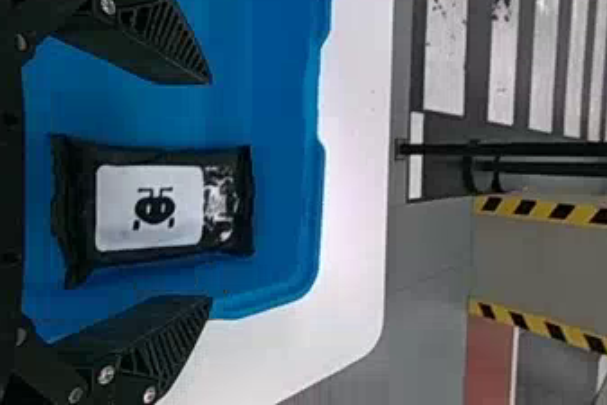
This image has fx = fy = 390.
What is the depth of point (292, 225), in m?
0.306
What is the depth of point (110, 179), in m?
0.235
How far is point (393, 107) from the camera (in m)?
1.688
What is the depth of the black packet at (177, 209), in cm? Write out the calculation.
Real span ≈ 12.8 cm
Edges: (52, 212), (252, 208)
Span in pixels = √((252 − 52)² + (212 − 208)²) = 200 px
Distance from the camera = focal length × real span / span in pixels = 390 × 12.8 / 200 = 25.0 cm
